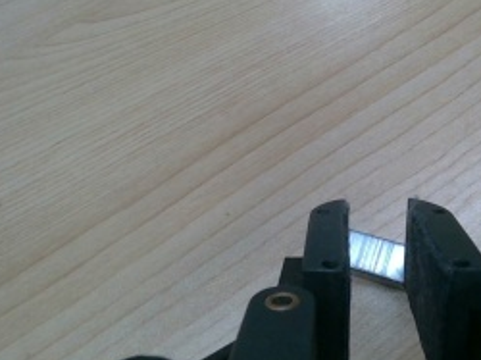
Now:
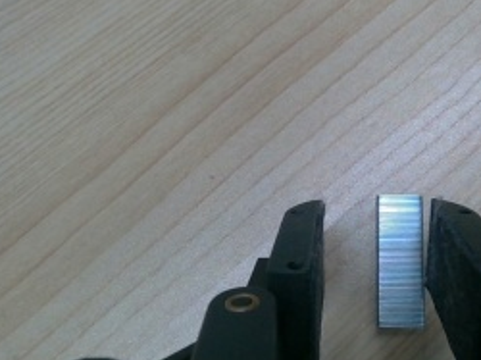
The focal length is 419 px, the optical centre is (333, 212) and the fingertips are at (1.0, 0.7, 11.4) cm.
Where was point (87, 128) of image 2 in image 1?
[131, 165]
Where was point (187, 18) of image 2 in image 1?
[228, 87]
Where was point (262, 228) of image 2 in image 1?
[267, 259]
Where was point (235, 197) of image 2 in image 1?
[246, 232]
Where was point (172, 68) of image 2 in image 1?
[209, 124]
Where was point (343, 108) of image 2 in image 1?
[346, 168]
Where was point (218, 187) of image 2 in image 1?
[232, 223]
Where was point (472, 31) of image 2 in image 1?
[461, 115]
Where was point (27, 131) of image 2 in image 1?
[82, 165]
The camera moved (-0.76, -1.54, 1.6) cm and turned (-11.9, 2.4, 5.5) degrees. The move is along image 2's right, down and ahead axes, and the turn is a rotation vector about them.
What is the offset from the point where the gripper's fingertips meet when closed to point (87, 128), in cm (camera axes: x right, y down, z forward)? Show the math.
Same point in image 1: (131, 165)
Lens distortion: small
With the camera's turn undone = (131, 165) rotated by (11.9, -2.4, -5.5) degrees = (92, 94)
Disparity in y = 94 - 128 = -34 px
Pixels from centre = 94 - 212 = -118 px
Depth = (focal length * move down - pixels from centre * move ahead) / disparity = (419 * (-1.54) - (-118) * 1.6) / (-34) = (-645.26 - (-188.8)) / (-34) = -456.46 / (-34) = 13.4 cm
Right of the camera = (x - centre x) * depth / focal length = (87 - 333) * 13.4 / 419 = -7.9 cm
Down from the camera = (y - centre y) * depth / focal length = (128 - 212) * 13.4 / 419 = -2.7 cm
Offset = (right, down, depth) - fingertips = (-7.9, -2.7, 13.4) - (1.0, 0.7, 11.4) = (-8.9, -3.4, 2.0) cm
Between the fingers? no
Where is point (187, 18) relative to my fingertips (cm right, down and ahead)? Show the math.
Same point in image 1: (228, 87)
Lens distortion: small, but the shift is too small to rely on once the turn is undone
Depth by eye ~ 14.1 cm
Right of the camera = (x - centre x) * depth / focal length = (187 - 333) * 14.1 / 419 = -4.9 cm
Down from the camera = (y - centre y) * depth / focal length = (18 - 212) * 14.1 / 419 = -6.5 cm
Offset = (right, down, depth) - fingertips = (-4.9, -6.5, 14.1) - (1.0, 0.7, 11.4) = (-5.9, -7.2, 2.7) cm
Between the fingers? no
